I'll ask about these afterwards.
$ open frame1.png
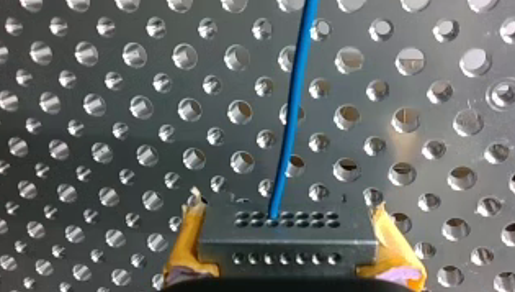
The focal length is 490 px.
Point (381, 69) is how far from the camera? 0.165 meters
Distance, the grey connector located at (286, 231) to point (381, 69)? 0.076 meters
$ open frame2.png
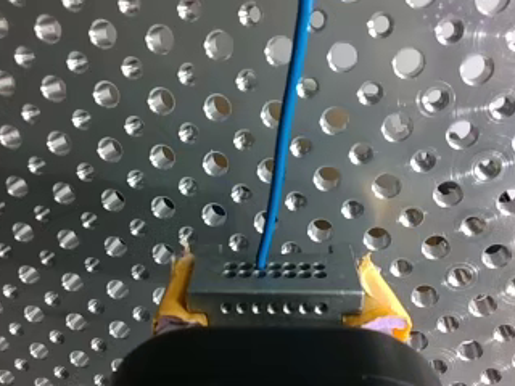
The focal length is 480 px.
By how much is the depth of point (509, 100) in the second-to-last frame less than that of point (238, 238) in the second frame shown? 0.026 meters
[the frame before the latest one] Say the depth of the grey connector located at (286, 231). 0.116 meters
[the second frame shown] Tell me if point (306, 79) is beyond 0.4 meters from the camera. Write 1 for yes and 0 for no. 0
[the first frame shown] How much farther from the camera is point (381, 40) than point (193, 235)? 0.039 meters
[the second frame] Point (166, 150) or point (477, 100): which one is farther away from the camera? point (166, 150)
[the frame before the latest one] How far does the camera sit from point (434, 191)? 0.174 meters
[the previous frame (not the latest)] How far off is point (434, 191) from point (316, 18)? 0.074 meters
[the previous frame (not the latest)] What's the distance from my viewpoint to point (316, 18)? 0.166 meters
